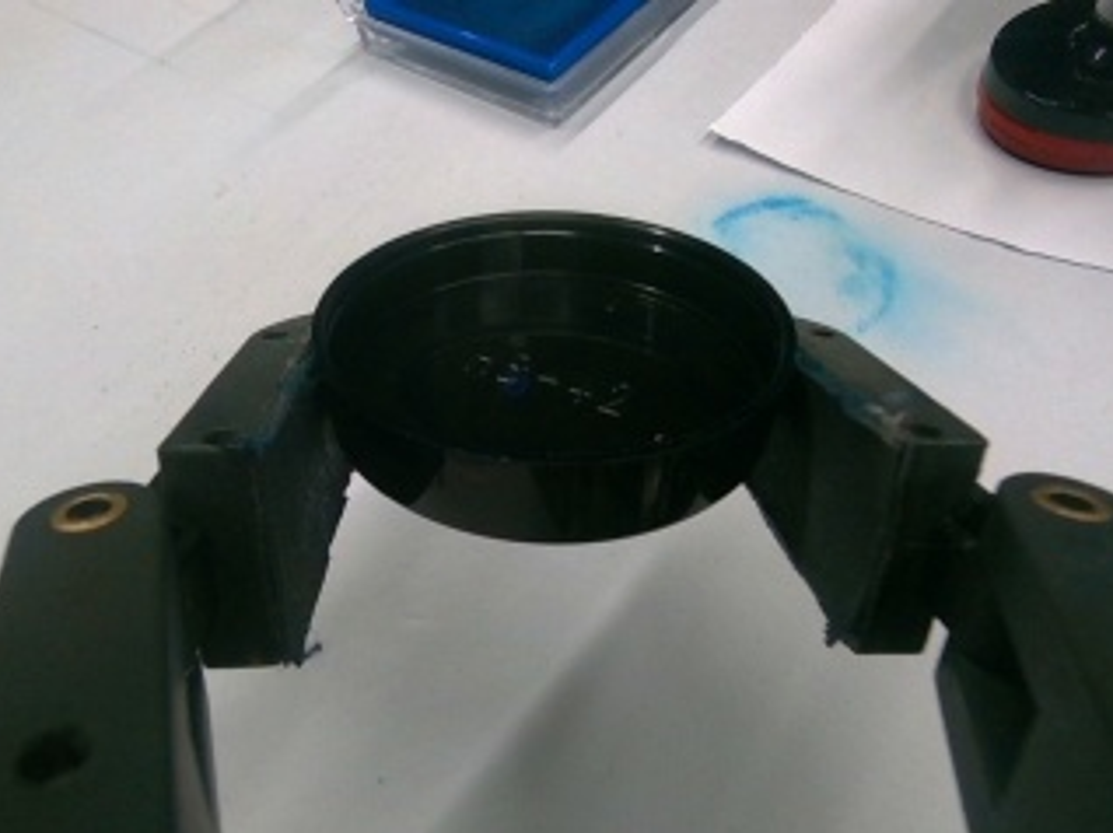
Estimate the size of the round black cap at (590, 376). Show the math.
Real size ≈ 4.8 cm
Opposite edges: (320, 376), (789, 376)
Apparent size = 789 - 320 = 469 px
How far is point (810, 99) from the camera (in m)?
0.215
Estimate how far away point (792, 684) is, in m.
0.133
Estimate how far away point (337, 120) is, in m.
0.245
